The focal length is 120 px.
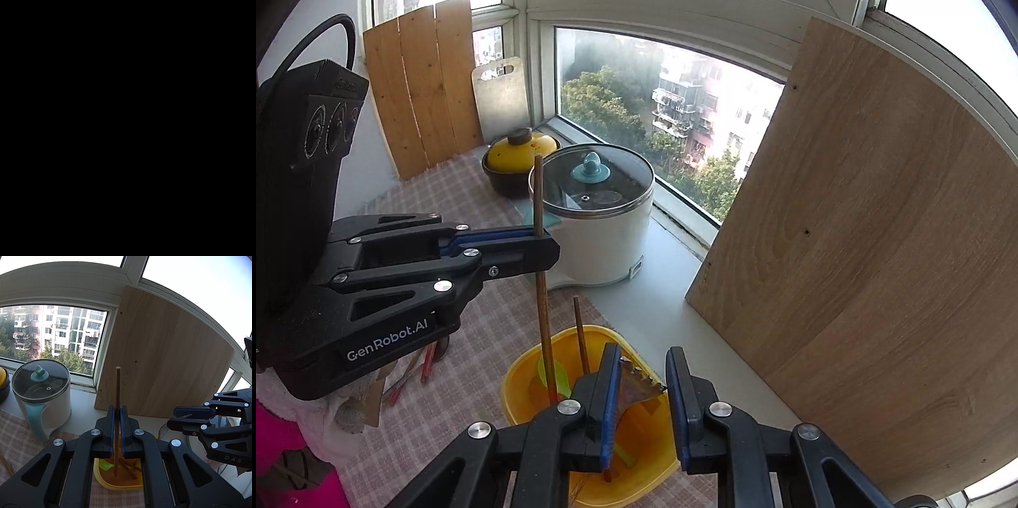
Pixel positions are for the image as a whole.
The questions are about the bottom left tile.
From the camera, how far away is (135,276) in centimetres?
24.1

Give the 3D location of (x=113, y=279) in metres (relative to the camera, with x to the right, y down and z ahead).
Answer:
(-0.028, -0.281, 0.237)

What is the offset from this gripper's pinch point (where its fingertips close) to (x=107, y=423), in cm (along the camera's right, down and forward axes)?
(-0.3, 0.2, -4.3)

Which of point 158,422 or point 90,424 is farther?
point 158,422

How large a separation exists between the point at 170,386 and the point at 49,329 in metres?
0.497

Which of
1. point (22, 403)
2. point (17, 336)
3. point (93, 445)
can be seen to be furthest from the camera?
point (17, 336)

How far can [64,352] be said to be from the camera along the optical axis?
0.425m

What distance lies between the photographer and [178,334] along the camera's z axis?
319 mm

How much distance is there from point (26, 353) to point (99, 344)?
35.7 cm

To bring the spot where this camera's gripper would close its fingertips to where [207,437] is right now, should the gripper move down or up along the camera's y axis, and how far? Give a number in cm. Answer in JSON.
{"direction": "down", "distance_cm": 2.6}

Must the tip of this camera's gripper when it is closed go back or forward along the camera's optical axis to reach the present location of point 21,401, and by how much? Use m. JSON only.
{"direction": "forward", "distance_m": 0.053}

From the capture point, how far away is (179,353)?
350 millimetres

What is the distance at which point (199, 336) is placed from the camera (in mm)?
327

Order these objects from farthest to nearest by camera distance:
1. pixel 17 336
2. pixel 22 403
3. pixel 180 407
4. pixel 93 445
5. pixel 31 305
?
pixel 17 336 > pixel 31 305 > pixel 22 403 > pixel 180 407 > pixel 93 445

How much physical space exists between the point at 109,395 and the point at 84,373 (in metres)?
0.180

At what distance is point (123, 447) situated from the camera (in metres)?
0.072

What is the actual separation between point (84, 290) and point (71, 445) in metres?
0.353

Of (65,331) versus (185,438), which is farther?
(185,438)

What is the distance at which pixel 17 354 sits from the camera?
38.4cm

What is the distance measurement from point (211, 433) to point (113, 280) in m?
0.378

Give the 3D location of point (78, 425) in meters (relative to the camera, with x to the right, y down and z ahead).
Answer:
(-0.149, 0.139, 0.342)

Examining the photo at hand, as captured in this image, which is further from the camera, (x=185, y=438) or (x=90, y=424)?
(x=185, y=438)

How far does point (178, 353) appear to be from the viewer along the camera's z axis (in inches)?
13.81

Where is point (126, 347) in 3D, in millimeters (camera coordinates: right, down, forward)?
(3, -97, 323)

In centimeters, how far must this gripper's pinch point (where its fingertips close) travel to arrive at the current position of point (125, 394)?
26.9

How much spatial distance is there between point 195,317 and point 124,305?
227 mm

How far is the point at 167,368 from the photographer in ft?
1.218
